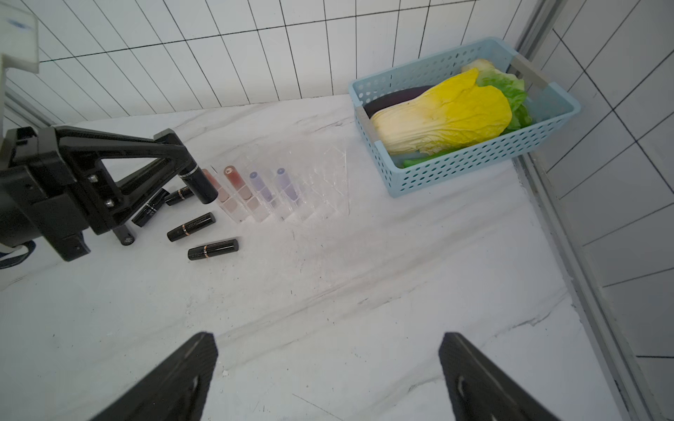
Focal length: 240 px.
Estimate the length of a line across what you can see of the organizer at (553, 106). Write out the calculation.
True size ~ 21.8 cm
Edge pixels: (446, 50), (485, 165)
Apparent size = sqrt((485 - 446)**2 + (165 - 50)**2) = 121 px
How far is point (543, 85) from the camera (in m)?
0.38
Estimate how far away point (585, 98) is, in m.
0.36
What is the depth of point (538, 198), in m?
0.38
